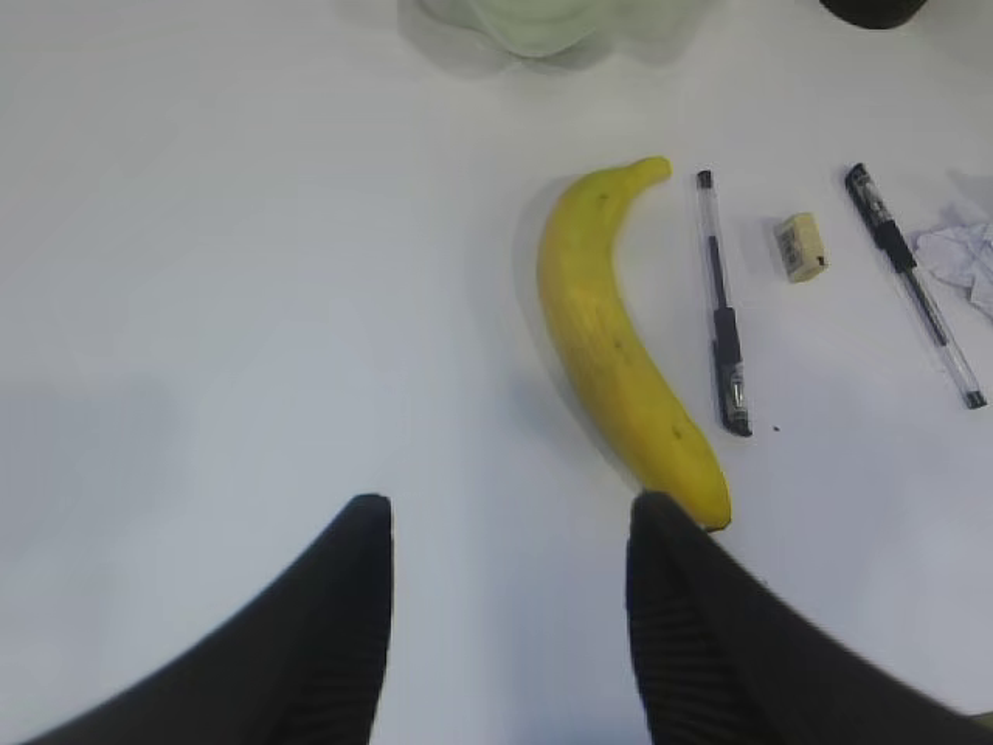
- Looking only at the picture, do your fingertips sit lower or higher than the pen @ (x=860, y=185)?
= Lower
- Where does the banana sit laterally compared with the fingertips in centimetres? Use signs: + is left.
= -5.6
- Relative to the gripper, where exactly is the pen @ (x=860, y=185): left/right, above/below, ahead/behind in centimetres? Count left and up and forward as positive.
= -20.4, 0.1, 34.5
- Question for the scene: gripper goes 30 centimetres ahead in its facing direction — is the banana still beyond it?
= No
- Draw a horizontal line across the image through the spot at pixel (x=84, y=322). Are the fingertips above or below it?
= Below
